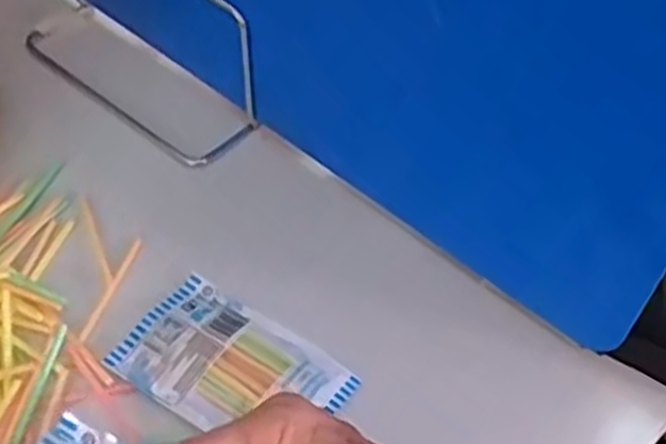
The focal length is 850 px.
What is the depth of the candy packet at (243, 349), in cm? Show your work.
Opposite edges: (156, 303), (335, 412)
Real size: about 10.0 cm
Size in pixels = sqrt((335 - 156)^2 + (412 - 303)^2) = 210 px
Depth = focal length * real size / size in pixels = 850 * 10.0 / 210 = 40.5 cm
